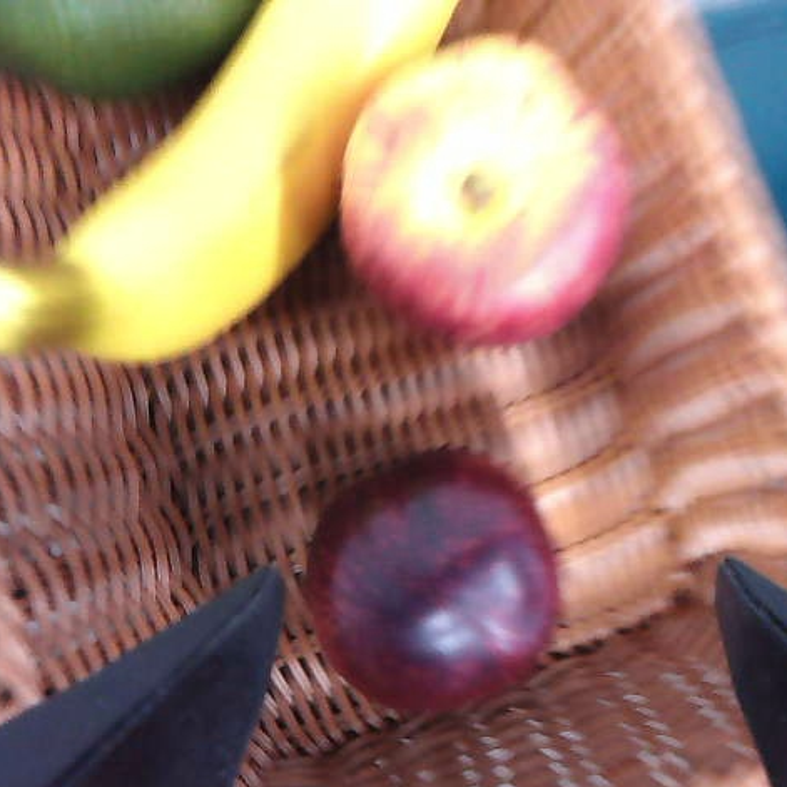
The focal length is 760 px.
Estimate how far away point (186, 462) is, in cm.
21.1
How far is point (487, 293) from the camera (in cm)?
16.3
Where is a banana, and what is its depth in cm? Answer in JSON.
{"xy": [208, 218], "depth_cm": 16.8}
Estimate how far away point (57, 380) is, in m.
0.183
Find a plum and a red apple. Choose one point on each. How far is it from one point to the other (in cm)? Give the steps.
Plum: pixel (433, 577), depth: about 15.4 cm
Red apple: pixel (482, 186), depth: about 16.3 cm
Difference in the image plane: about 8.2 cm
Depth difference = 16.3 - 15.4 = 0.9 cm
Straight-line distance = sqrt(difference in the image plane^2 + depth difference^2) = sqrt(8.2^2 + 0.9^2) = 8.2 cm
